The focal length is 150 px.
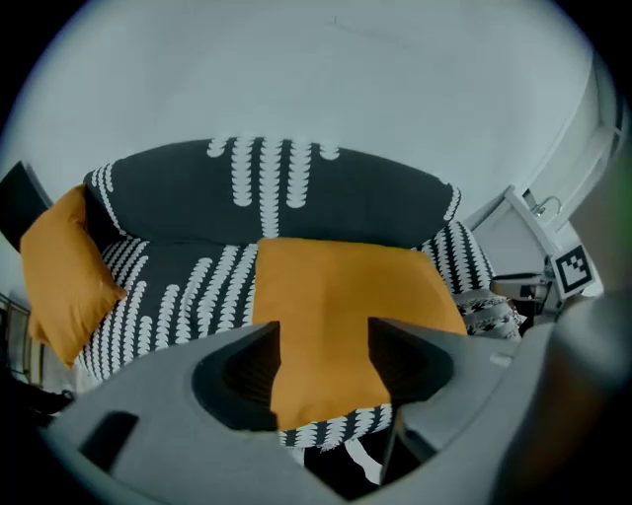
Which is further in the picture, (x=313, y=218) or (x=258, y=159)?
(x=313, y=218)

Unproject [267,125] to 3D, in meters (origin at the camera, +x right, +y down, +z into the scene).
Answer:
(-0.117, -0.296, 0.278)

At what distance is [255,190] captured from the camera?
328mm

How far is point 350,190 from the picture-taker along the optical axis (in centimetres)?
35.3

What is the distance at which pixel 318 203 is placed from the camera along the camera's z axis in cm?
36.7

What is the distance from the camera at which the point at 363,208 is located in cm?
38.6

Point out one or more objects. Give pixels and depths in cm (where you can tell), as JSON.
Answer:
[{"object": "cushion", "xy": [336, 295]}, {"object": "backrest", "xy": [295, 196], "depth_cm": 34.9}]

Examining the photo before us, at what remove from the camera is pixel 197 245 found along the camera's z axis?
1.318 feet

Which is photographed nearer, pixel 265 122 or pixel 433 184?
pixel 265 122

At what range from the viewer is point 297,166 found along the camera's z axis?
1.006 ft

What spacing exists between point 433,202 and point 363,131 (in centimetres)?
30.0

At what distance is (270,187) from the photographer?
0.33 metres

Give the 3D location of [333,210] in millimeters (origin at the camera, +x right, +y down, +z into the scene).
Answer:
(43, -109, 383)

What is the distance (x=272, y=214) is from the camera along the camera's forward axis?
37.4cm

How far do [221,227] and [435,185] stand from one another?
650 mm

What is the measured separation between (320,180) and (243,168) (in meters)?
0.18

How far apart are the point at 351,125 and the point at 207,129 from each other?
0.35 m

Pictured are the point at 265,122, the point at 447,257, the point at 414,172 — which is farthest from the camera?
the point at 447,257
